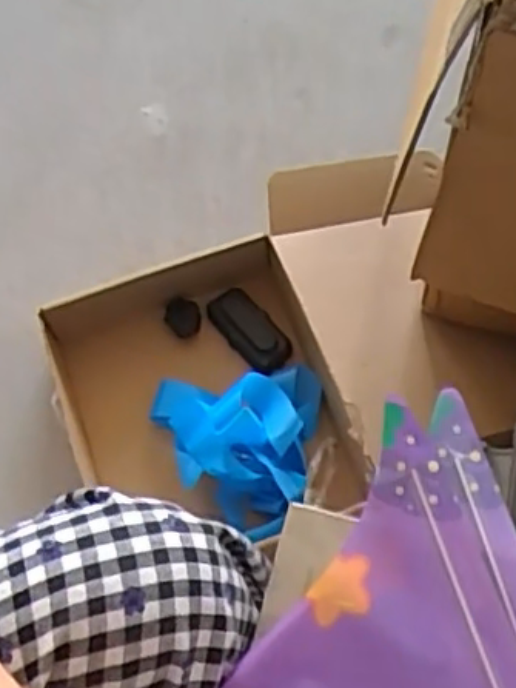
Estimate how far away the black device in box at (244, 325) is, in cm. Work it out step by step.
Opposite edges: (218, 294), (280, 369)
Physical size ≈ 10.6 cm
Apparent size = √((280 - 218)² + (369 - 294)²) = 97 px
Focal length ≈ 870 px
Depth = focal length · physical size / apparent size = 870 · 10.6 / 97 = 95.1 cm
